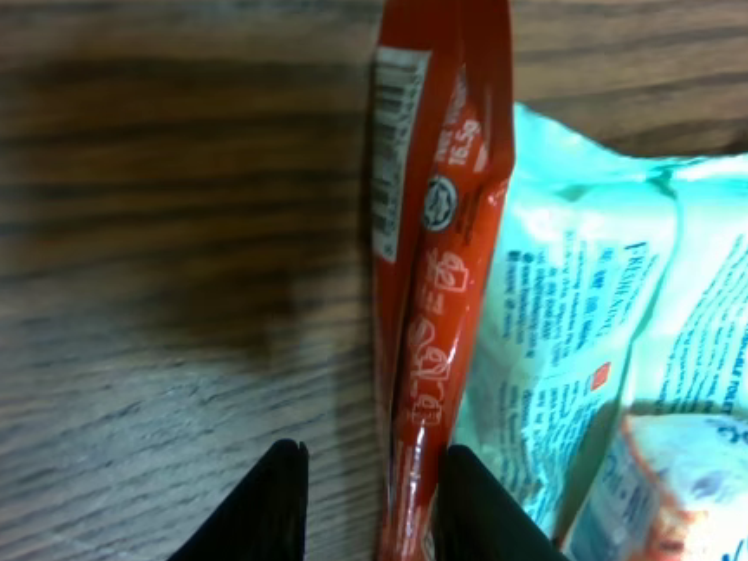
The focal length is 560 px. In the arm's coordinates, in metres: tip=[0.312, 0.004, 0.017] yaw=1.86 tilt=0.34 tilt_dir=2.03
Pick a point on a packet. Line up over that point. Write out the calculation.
Packet: pixel (731, 499)
Spot straight below the gripper: (338, 392)
Error right in the image: about 0.055 m
Error up in the image: about -0.003 m
Image right, in the arm's axes = (cos(yaw), sin(yaw)) = (cos(1.86), sin(1.86)) = (-0.285, 0.958)
Image up, in the arm's axes = (-sin(yaw), cos(yaw)) = (-0.958, -0.285)
Move = error right * image right + error up * image up = 0.055 * (-0.285, 0.958) + (-0.003) * (-0.958, -0.285) = (-0.013, 0.054) m
New position = tip + move = (0.312, 0.004) + (-0.013, 0.054) = (0.299, 0.058) m
Distance to move = sqrt((-0.013)^2 + 0.054^2) = 0.056 m
Lined up before the move (within 0.02 m)? 0.056 >= 0.02, so no
